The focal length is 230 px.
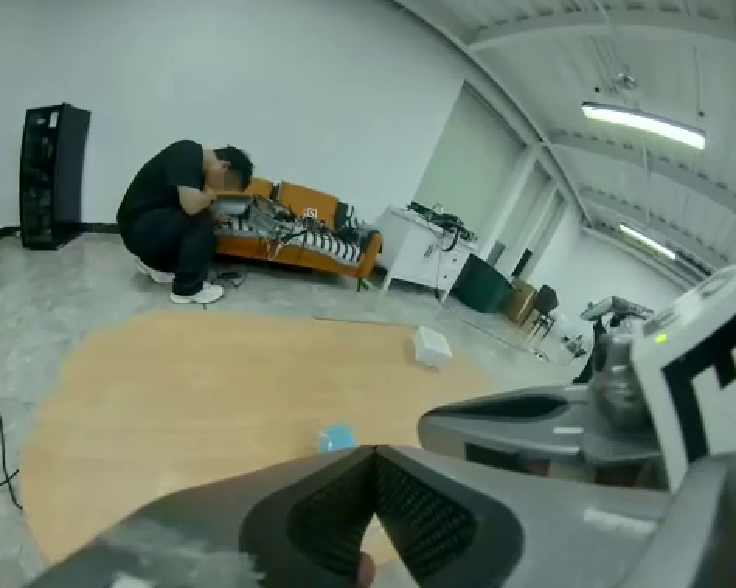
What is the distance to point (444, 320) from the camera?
7.403 feet

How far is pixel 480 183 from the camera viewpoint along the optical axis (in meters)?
2.923

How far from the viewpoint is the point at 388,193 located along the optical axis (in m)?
2.373

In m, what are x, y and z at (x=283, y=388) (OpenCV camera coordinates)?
(-0.139, 0.151, 0.347)

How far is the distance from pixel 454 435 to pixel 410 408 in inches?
12.88

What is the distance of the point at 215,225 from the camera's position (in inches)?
50.74

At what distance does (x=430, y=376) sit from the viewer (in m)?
0.533

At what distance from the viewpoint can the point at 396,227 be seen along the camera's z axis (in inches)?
90.67

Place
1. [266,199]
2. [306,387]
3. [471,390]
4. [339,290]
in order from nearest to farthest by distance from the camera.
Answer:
1. [306,387]
2. [471,390]
3. [266,199]
4. [339,290]

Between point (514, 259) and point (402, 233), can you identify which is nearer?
point (402, 233)

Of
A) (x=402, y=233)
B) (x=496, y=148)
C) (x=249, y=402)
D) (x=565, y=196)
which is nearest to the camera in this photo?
(x=249, y=402)

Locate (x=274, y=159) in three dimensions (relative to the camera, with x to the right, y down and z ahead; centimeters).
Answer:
(-77.3, -115.1, 179.7)

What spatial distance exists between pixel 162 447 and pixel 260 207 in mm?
1728

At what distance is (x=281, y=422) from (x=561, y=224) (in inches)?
215.89

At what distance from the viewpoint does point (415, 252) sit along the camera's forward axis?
2.294 metres

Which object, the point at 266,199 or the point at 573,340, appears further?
the point at 573,340

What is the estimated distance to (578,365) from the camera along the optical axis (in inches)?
116.97

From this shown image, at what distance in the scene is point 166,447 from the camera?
0.616 ft

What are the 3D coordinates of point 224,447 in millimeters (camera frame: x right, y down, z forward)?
(-180, 184, 223)

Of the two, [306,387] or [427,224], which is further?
[427,224]

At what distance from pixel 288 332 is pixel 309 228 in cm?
139.0

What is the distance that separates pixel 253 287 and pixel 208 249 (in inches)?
16.19

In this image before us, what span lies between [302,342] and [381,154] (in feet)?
7.304
